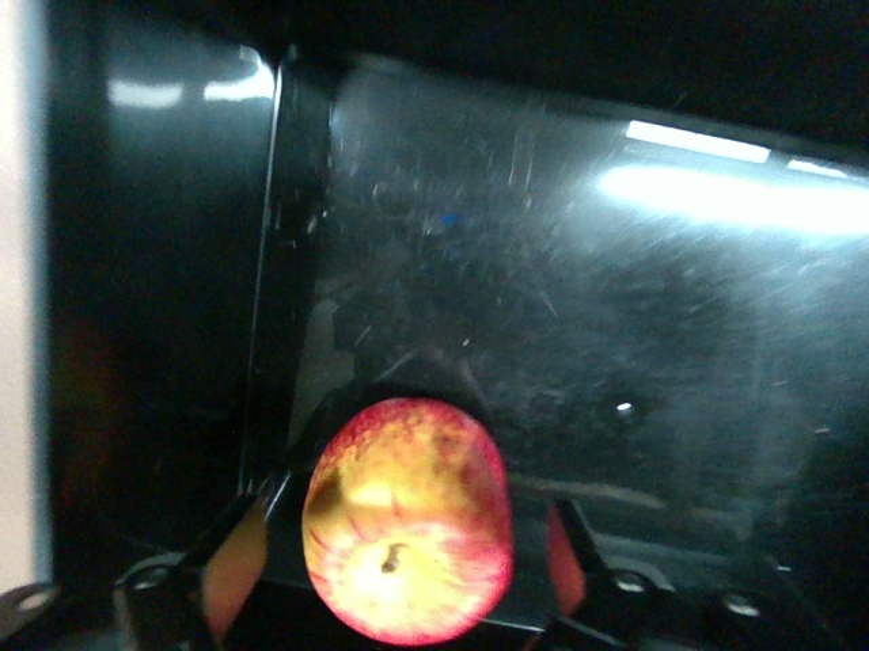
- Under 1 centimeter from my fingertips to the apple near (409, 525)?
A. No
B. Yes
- A
